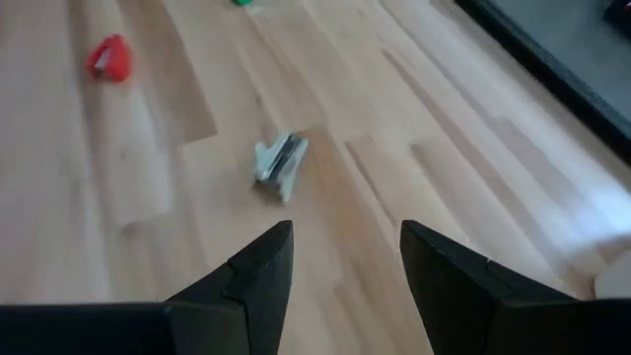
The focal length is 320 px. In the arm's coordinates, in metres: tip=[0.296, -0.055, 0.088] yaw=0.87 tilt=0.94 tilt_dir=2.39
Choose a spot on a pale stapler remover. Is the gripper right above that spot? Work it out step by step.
Pale stapler remover: pixel (279, 161)
Going straight down, the gripper lands at: (326, 298)
Gap right in the picture ≈ -0.034 m
Gap up in the picture ≈ 0.082 m
Picture right, in the arm's axes = (cos(yaw), sin(yaw)) = (cos(0.87), sin(0.87)) = (0.645, 0.764)
Picture up, in the arm's axes = (-sin(yaw), cos(yaw)) = (-0.764, 0.645)
Move = gap right * picture right + gap up * picture up = -0.034 * (0.645, 0.764) + 0.082 * (-0.764, 0.645) = (-0.085, 0.027) m
Target = tip + move = (0.296, -0.055) + (-0.085, 0.027) = (0.211, -0.028) m
Length of the move = sqrt((-0.085)^2 + 0.027^2) = 0.089 m
Lined up (within 0.02 m)? 0.089 >= 0.02, so no
